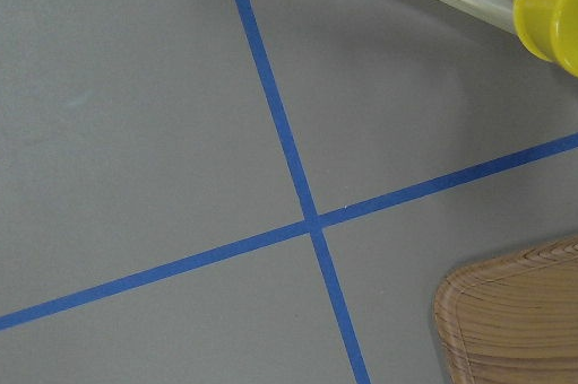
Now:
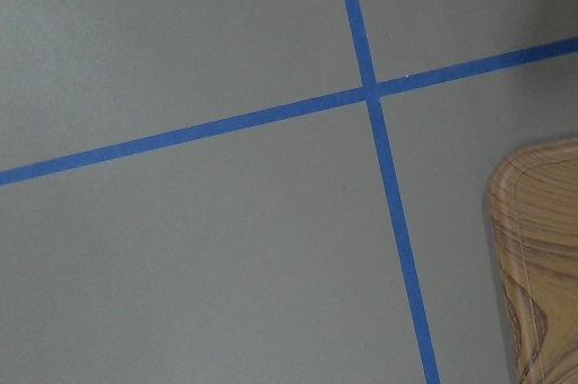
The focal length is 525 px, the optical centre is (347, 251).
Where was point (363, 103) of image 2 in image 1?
[307, 235]
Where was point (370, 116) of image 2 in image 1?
[314, 247]
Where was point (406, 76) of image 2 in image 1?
[345, 207]
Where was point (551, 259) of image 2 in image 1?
[497, 372]
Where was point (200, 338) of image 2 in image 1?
out of view
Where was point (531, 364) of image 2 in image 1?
out of view
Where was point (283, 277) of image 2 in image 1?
out of view
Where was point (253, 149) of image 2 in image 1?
[207, 287]
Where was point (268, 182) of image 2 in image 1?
[223, 317]
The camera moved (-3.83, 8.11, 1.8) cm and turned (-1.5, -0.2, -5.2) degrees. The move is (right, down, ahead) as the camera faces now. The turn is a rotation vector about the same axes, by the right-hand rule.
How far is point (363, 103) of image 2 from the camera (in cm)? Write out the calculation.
In image 1: (307, 235)
Lens distortion: small
Without the rotation = (307, 235) rotated by (1.5, 0.2, 5.2) degrees = (311, 218)
Disparity in y = 218 - 103 = 115 px
Pixels from centre = 218 - 251 = -33 px
Depth = (focal length * move down - pixels from centre * move ahead) / disparity = (525 * 8.11 - (-33) * 1.8) / 115 = (4257.75 - (-59.4)) / 115 = 4317.15 / 115 = 37.5 cm
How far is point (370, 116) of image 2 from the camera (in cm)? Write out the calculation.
In image 1: (314, 247)
Lens distortion: small
Without the rotation = (314, 247) rotated by (1.5, 0.2, 5.2) degrees = (317, 230)
Disparity in y = 230 - 116 = 114 px
Pixels from centre = 230 - 251 = -21 px
Depth = (focal length * move down - pixels from centre * move ahead) / disparity = (525 * 8.11 - (-21) * 1.8) / 114 = (4257.75 - (-37.8)) / 114 = 4295.55 / 114 = 37.7 cm
